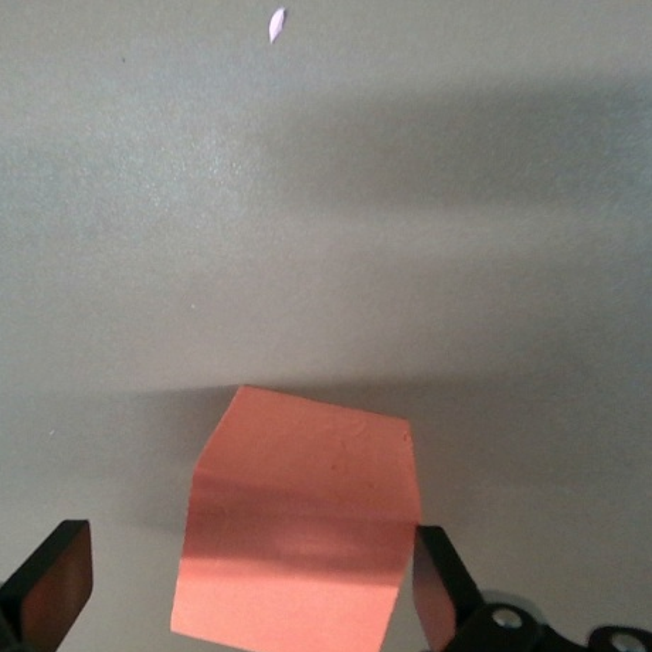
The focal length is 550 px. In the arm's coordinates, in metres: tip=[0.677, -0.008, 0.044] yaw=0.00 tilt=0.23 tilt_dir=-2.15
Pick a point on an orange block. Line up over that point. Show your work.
Orange block: at (304, 518)
Spot straight below the gripper: (253, 553)
Gap right in the image: about 0.016 m
Gap up in the image: about 0.020 m
Image right, in the arm's axes = (cos(yaw), sin(yaw)) = (cos(0.00), sin(0.00)) = (1.000, 0.000)
Image up, in the arm's axes = (-sin(yaw), cos(yaw)) = (0.000, 1.000)
Move = gap right * image right + gap up * image up = 0.016 * (1.000, 0.000) + 0.020 * (0.000, 1.000) = (0.016, 0.020) m
Goal = tip + move = (0.677, -0.008) + (0.016, 0.020) = (0.693, 0.012) m
Distance to move = sqrt(0.016^2 + 0.020^2) = 0.026 m
Lined up before moving (within 0.02 m)? 0.026 >= 0.02, so no
